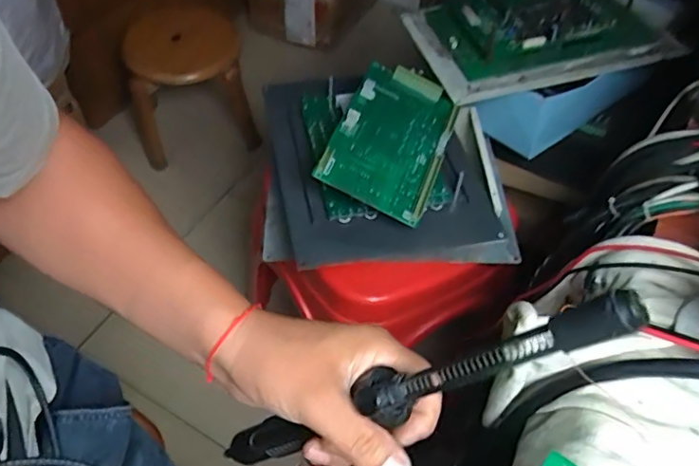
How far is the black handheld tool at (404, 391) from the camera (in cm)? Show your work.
Opposite edges: (234, 458), (638, 296)
Actual size across the view ~ 24.1 cm
Size in pixels = sqrt((638 - 234)**2 + (458 - 296)**2) = 435 px
Focal length ~ 550 px
Depth = focal length * actual size / size in pixels = 550 * 24.1 / 435 = 30.5 cm
